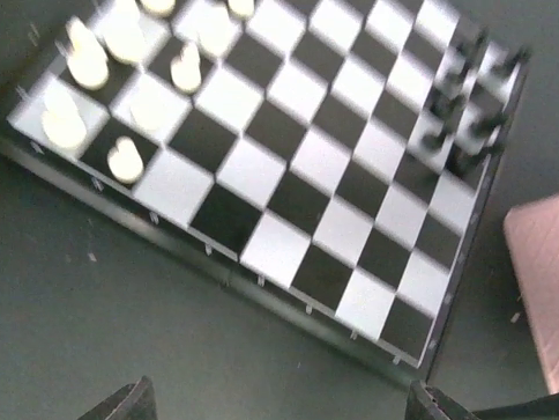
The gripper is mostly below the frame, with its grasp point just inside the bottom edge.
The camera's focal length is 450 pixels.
What does the arm have to do, in the gripper's frame, to bring its fingertips to the small black-and-silver checked board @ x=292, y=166?

right by 0.2 inches / up by 0.1 inches / forward by 7.4 inches

I want to know the distance between the gripper fingertips and the black pawn @ x=502, y=70.

about 13.5 inches

